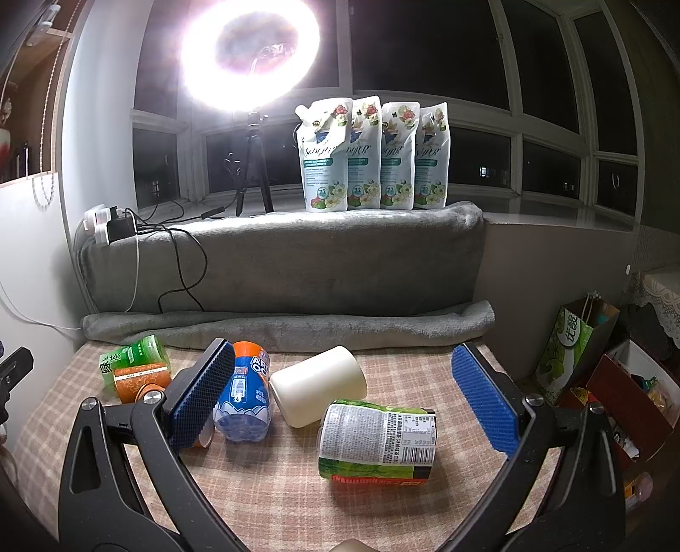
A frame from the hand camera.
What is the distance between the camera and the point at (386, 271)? 409 millimeters
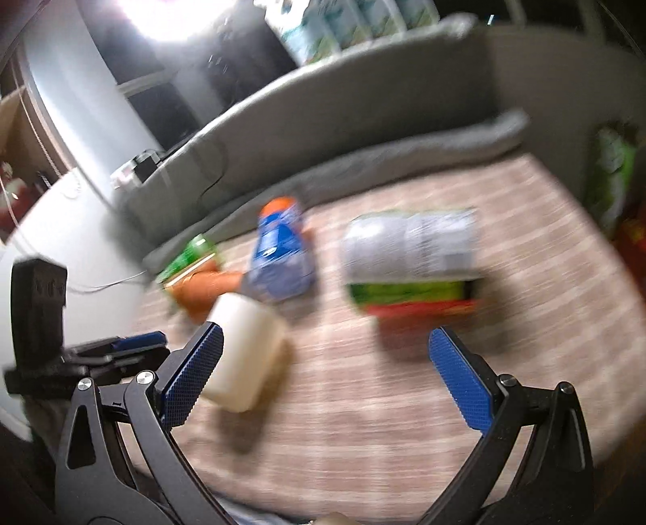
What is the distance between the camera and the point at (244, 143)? 369 millimeters
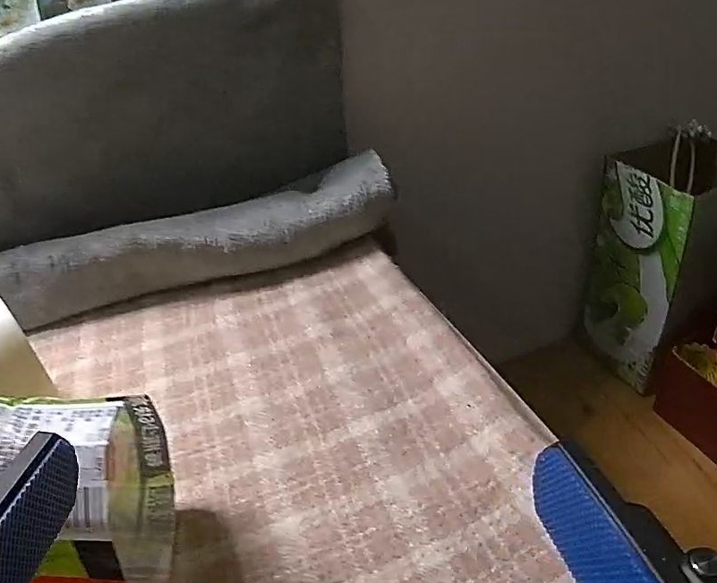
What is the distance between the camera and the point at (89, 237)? 338 millimeters
